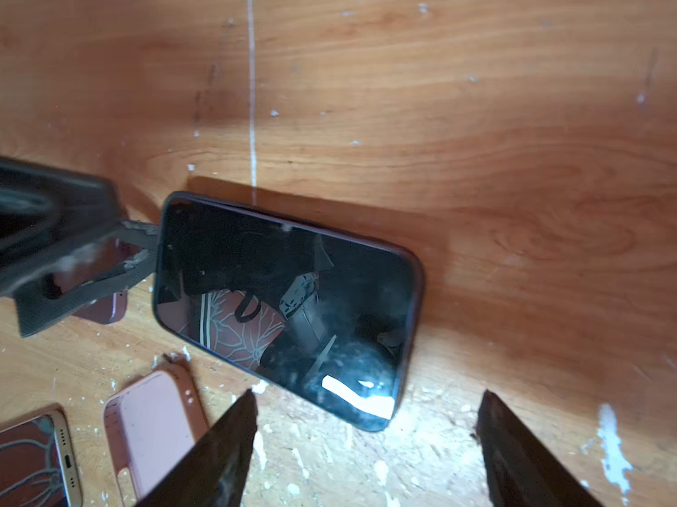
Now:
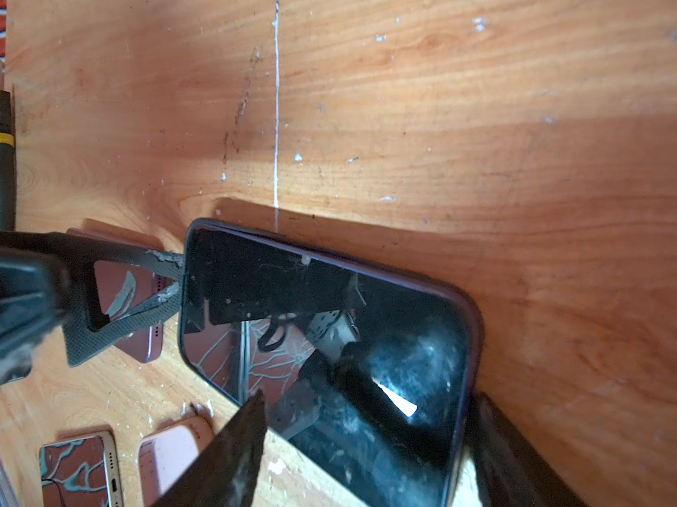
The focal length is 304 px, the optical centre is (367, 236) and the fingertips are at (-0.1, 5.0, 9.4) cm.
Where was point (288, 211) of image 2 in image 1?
[265, 160]
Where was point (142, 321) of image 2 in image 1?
[108, 286]
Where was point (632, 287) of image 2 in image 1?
[524, 189]
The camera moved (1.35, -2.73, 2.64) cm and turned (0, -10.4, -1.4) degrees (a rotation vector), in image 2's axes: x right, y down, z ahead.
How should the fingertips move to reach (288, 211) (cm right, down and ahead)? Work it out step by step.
In image 1: (265, 160)
Lens distortion: small, but non-square pixels can throw off triangulation
Estimated depth: about 14.0 cm
Right of the camera = (x - centre x) * depth / focal length = (288 - 367) * 14.0 / 304 = -3.6 cm
Down from the camera = (y - centre y) * depth / focal length = (211 - 236) * 14.0 / 304 = -1.2 cm
From the fingertips = (right, down, depth) - fingertips = (-3.6, -1.2, 14.0) - (-0.1, 5.0, 9.4) = (-3.5, -6.2, 4.6) cm
Between the fingers? no
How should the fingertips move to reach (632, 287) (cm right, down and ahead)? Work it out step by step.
In image 1: (524, 189)
Lens distortion: small
With the camera's turn undone = (524, 189) rotated by (0, 10.4, 1.4) degrees = (603, 188)
Disparity in y = 188 - 287 = -99 px
Pixels from centre = 188 - 236 = -48 px
Depth = (focal length * move down - pixels from centre * move ahead) / disparity = (304 * (-2.73) - (-48) * 2.64) / (-99) = (-829.92 - (-126.72)) / (-99) = -703.2 / (-99) = 7.1 cm
Right of the camera = (x - centre x) * depth / focal length = (632 - 367) * 7.1 / 304 = 6.2 cm
Down from the camera = (y - centre y) * depth / focal length = (287 - 236) * 7.1 / 304 = 1.2 cm
From the fingertips = (right, down, depth) - fingertips = (6.2, 1.2, 7.1) - (-0.1, 5.0, 9.4) = (6.3, -3.8, -2.3) cm
Between the fingers? no
